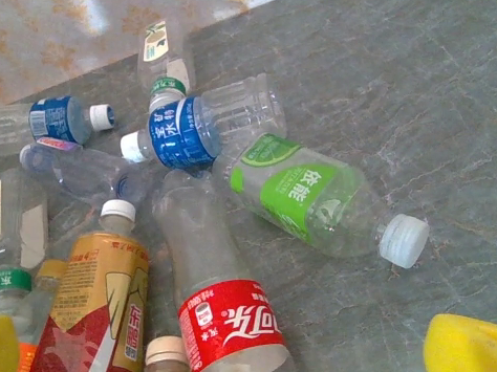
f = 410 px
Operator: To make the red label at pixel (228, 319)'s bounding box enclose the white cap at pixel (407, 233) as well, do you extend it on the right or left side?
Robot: right
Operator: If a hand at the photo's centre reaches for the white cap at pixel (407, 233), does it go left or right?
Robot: right
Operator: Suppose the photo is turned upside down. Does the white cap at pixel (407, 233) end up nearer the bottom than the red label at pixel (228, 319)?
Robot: yes
